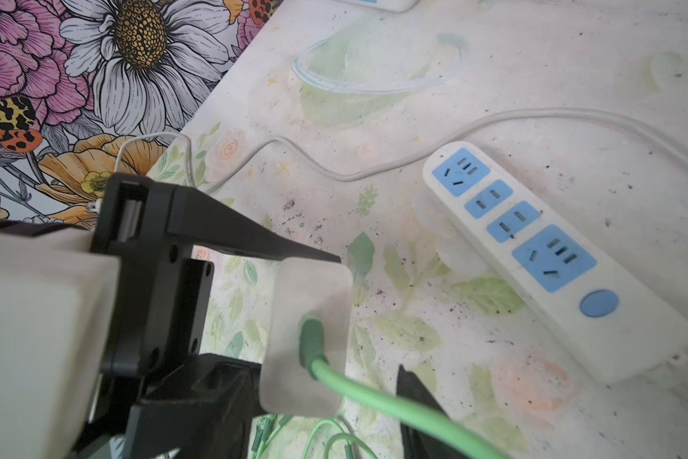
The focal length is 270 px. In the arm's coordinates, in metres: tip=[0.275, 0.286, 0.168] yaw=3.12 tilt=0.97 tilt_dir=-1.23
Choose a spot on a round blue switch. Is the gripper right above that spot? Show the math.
Round blue switch: at (600, 303)
Where the gripper would land: (341, 381)
Offset right in the picture ≈ 0.124 m
Offset up in the picture ≈ 0.039 m
Picture right, in the arm's axes = (cos(yaw), sin(yaw)) = (cos(3.12), sin(3.12)) = (-1.000, 0.022)
Picture up, in the arm's axes = (-sin(yaw), cos(yaw)) = (-0.022, -1.000)
Move = offset right × picture right + offset up × picture up = 0.124 × (-1.000, 0.022) + 0.039 × (-0.022, -1.000) = (-0.125, -0.036) m
New position = tip + move = (0.275, 0.286) + (-0.125, -0.036) = (0.150, 0.250) m
Length of the move = √((-0.125)² + (-0.036)²) = 0.130 m
Lined up (within 0.02 m)? 0.130 ≥ 0.02, so no
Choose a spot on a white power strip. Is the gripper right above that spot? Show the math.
White power strip: at (618, 328)
Where the gripper would land: (341, 381)
Offset right in the picture ≈ 0.128 m
Offset up in the picture ≈ 0.025 m
Picture right, in the arm's axes = (cos(yaw), sin(yaw)) = (cos(3.12), sin(3.12)) = (-1.000, 0.022)
Picture up, in the arm's axes = (-sin(yaw), cos(yaw)) = (-0.022, -1.000)
Move = offset right × picture right + offset up × picture up = 0.128 × (-1.000, 0.022) + 0.025 × (-0.022, -1.000) = (-0.129, -0.022) m
New position = tip + move = (0.275, 0.286) + (-0.129, -0.022) = (0.146, 0.264) m
Length of the move = √((-0.129)² + (-0.022)²) = 0.131 m
Lined up (within 0.02 m)? 0.131 ≥ 0.02, so no
